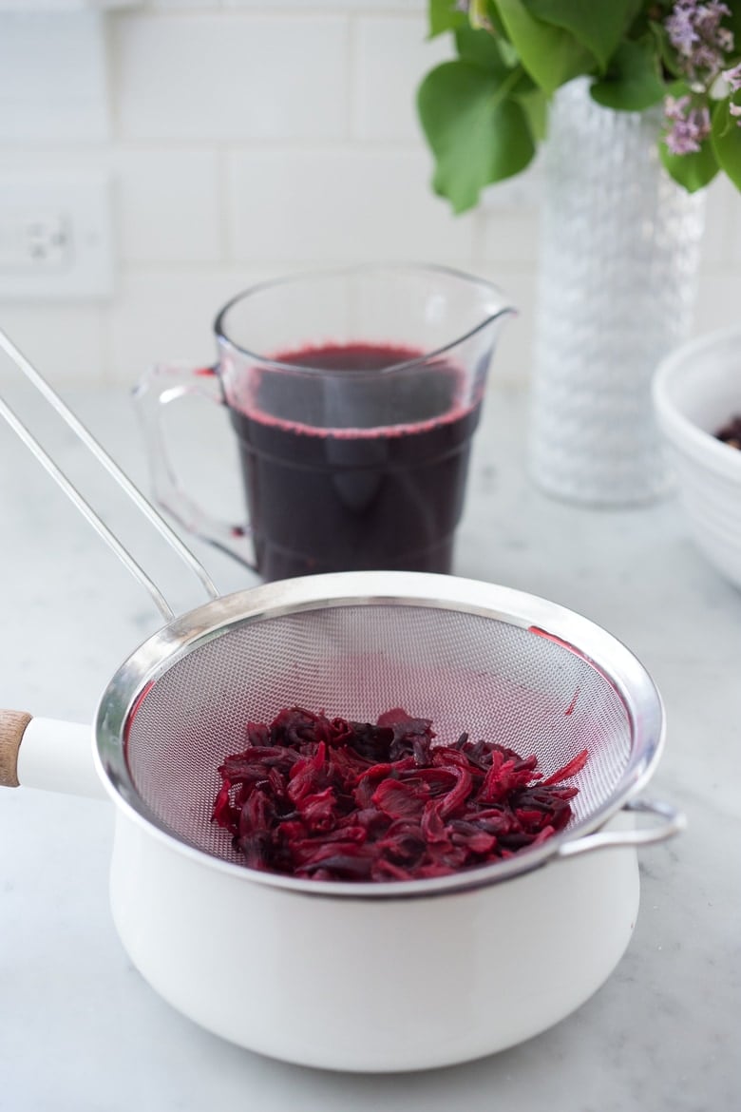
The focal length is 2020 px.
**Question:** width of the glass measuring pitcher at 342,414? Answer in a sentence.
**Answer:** Width-wise, the glass measuring pitcher at 342,414 comes in at 5.4 inches.

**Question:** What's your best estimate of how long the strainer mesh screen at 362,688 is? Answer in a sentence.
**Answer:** Physically, the strainer mesh screen at 362,688 is about 7.1 inches in length.

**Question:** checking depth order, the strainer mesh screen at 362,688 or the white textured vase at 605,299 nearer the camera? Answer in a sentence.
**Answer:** Comparing the strainer mesh screen at 362,688 with the white textured vase at 605,299, the nearer to the camera is the strainer mesh screen.

